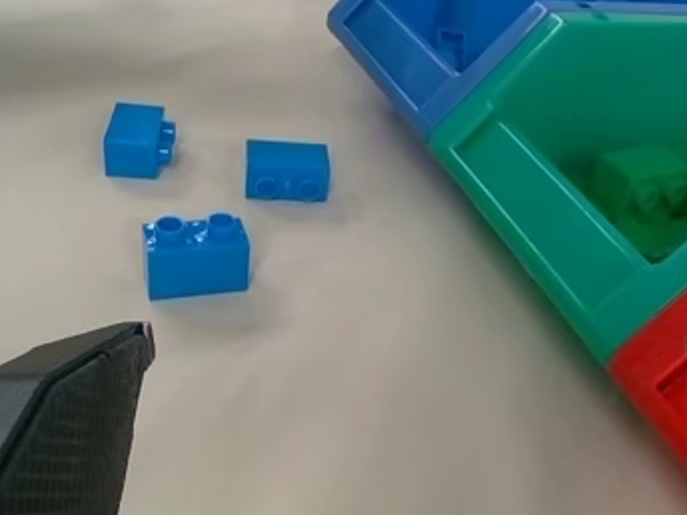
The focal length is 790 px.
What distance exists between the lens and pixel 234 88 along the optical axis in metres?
0.369

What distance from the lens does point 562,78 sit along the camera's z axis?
0.286 meters

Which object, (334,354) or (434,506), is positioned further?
(334,354)

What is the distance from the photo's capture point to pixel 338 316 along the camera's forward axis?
0.252m

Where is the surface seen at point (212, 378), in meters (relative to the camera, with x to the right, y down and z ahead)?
(-0.037, 0.034, 0.224)

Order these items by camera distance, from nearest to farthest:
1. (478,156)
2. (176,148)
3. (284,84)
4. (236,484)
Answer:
(236,484) → (478,156) → (176,148) → (284,84)

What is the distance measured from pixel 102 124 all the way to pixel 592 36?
0.195m

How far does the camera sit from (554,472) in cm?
20.9

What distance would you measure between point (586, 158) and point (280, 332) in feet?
0.484

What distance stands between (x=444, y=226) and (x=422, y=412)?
96 millimetres

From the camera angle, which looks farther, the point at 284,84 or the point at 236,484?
the point at 284,84

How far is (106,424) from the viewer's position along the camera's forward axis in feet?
0.278

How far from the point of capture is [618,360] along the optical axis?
8.09 inches

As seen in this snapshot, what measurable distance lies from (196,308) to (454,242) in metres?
0.099

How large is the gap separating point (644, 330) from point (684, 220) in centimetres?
10.4

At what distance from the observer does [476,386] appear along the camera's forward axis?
0.232 meters

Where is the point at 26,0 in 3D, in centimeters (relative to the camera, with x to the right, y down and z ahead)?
(-16.4, -13.3, 42.2)

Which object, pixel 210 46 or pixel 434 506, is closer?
pixel 434 506

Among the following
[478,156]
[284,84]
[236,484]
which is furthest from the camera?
[284,84]

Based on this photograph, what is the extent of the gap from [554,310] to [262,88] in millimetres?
181

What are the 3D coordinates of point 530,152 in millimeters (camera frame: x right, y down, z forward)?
(62, -35, 262)

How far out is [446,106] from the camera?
0.964 ft

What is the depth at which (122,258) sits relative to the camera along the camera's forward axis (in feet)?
0.858
